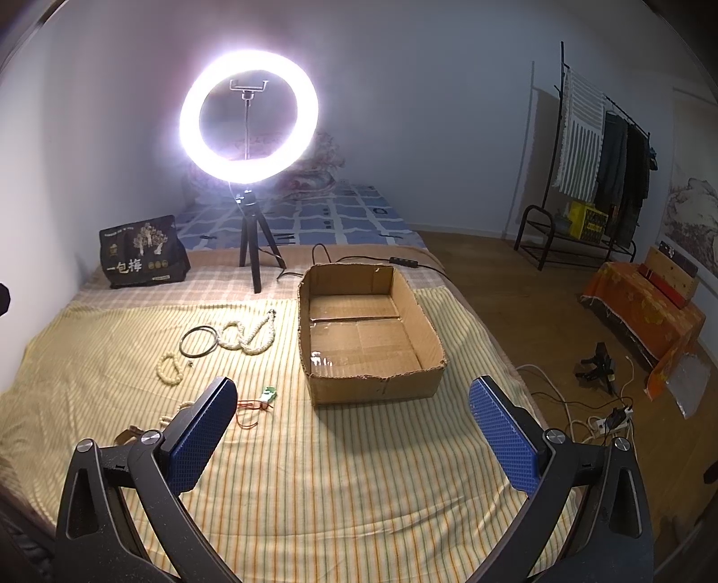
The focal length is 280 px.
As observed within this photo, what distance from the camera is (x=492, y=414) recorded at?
83 mm

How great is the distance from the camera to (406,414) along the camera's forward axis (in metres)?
0.317

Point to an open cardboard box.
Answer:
(372, 327)

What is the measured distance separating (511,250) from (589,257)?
105.9 centimetres

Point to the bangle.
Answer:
(198, 341)

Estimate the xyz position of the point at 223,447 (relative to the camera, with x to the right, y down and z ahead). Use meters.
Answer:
(-0.147, 0.171, 0.256)

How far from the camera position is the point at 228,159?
0.433m

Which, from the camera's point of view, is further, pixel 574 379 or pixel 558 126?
pixel 558 126

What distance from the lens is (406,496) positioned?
225 mm

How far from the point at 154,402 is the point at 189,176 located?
45.36 inches

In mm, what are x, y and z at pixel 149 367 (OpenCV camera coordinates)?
(-314, 107, 332)

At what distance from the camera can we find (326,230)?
88.4 centimetres

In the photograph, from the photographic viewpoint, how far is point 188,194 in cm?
109.7

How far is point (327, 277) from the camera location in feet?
1.648

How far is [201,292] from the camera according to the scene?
513 mm

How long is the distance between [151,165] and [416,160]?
1539 mm

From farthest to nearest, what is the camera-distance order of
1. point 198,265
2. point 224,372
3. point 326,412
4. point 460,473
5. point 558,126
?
point 558,126 → point 198,265 → point 224,372 → point 326,412 → point 460,473

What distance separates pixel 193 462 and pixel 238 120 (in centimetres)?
52.9

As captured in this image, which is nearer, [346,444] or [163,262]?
[346,444]
